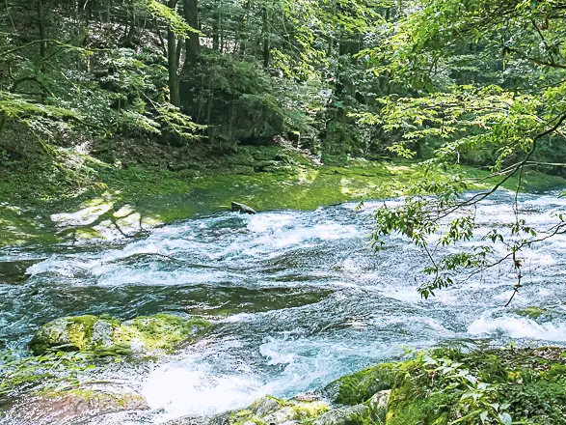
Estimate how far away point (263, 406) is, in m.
4.801
